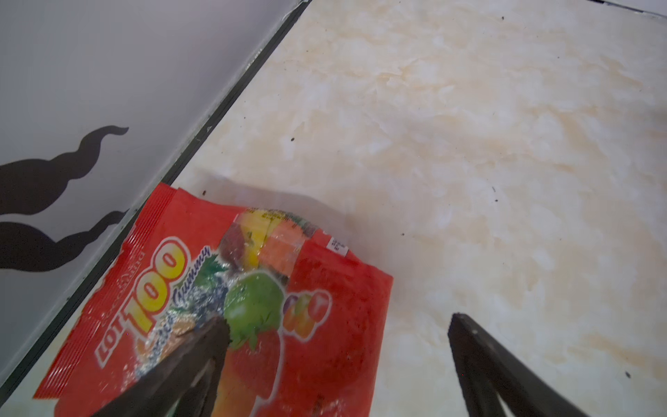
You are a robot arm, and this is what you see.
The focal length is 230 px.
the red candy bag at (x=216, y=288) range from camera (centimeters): 13.5
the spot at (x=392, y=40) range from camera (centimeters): 27.2
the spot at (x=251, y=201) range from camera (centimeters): 20.3
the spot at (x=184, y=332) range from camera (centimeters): 12.9
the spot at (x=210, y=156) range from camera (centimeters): 22.1
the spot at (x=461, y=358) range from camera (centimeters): 8.8
